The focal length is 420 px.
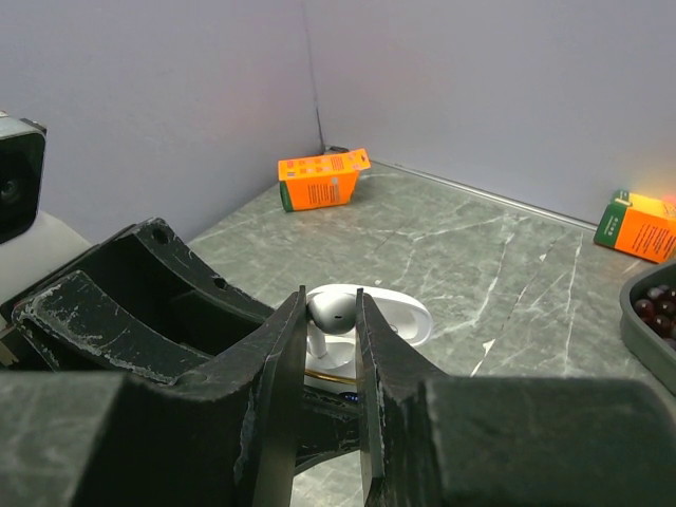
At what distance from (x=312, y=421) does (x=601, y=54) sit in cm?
63.3

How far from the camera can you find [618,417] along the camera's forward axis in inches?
1.24

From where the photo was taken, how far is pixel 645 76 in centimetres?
54.0

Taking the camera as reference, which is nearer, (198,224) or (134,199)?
(134,199)

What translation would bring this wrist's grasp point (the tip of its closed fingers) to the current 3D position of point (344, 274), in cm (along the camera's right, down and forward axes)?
(0.4, 1.6, 47.9)

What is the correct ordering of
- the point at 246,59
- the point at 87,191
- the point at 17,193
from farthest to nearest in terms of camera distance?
the point at 246,59, the point at 87,191, the point at 17,193

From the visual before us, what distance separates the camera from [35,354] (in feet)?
0.416

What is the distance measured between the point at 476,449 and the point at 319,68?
0.910 metres

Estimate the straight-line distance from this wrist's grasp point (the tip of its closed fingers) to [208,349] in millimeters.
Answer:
69

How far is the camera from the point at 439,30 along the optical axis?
66.4cm

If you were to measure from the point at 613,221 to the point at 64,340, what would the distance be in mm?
681

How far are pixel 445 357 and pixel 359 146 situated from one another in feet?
1.801

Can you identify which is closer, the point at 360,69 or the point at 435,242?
the point at 435,242

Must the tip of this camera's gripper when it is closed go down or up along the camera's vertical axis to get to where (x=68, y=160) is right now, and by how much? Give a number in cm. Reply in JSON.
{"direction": "up", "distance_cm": 14.1}

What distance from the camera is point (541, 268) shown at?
0.606 meters

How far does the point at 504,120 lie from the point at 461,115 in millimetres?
76

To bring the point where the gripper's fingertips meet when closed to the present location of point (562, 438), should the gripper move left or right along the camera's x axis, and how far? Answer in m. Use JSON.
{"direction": "right", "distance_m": 0.021}

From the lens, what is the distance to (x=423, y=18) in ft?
2.189

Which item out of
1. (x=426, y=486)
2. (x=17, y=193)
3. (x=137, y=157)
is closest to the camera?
(x=426, y=486)

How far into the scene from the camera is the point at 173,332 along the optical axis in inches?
7.01

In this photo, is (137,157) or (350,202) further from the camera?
(350,202)

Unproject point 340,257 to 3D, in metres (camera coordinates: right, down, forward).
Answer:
(-0.008, 0.009, 0.660)

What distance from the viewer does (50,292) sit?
12.5cm

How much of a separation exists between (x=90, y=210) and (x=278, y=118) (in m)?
0.392

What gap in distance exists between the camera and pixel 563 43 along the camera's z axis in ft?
1.884

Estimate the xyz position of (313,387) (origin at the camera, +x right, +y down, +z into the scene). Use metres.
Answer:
(-0.012, 0.049, 0.151)

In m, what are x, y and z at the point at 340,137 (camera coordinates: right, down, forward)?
(-0.011, -0.254, 0.931)
